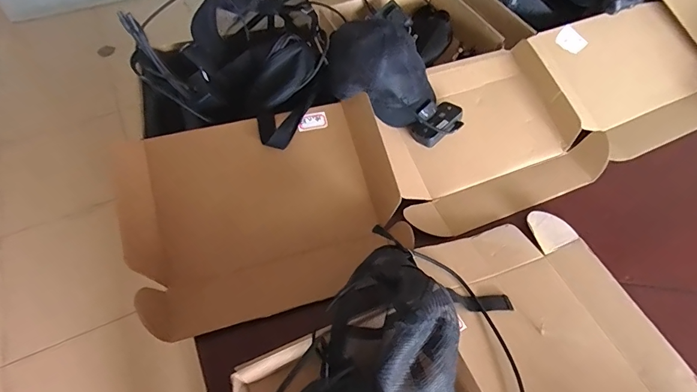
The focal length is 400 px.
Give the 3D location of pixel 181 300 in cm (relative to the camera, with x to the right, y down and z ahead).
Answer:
(-23.8, 14.9, 57.4)

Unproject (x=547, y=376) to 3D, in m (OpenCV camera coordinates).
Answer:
(0.267, 0.242, 0.540)

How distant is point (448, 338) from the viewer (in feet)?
1.452

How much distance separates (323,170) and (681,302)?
0.613 metres

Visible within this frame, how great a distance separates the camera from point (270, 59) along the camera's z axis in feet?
2.463

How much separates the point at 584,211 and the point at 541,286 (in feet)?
0.645

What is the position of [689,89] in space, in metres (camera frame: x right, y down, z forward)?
(0.777, -0.244, 0.920)

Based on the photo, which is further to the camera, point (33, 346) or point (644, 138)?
point (33, 346)

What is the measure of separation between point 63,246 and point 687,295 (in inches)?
66.06

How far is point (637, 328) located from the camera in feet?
1.979

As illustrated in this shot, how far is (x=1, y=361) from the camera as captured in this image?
1.206 metres

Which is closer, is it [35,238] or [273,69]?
[273,69]

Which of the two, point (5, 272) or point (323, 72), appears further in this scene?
point (5, 272)

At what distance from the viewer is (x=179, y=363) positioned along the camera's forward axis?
1.310 m

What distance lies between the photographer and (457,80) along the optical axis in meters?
0.831

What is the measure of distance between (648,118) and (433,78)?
48.8 centimetres

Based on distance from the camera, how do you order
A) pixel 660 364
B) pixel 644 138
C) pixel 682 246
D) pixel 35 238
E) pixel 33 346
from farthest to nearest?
pixel 35 238, pixel 33 346, pixel 644 138, pixel 682 246, pixel 660 364

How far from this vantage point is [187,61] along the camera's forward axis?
2.742ft

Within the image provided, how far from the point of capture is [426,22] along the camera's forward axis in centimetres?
101.5

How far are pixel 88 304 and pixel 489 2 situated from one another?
4.980ft

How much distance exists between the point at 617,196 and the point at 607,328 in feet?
0.888

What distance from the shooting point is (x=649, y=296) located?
65.2 cm

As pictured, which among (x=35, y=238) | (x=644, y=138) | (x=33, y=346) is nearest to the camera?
(x=644, y=138)
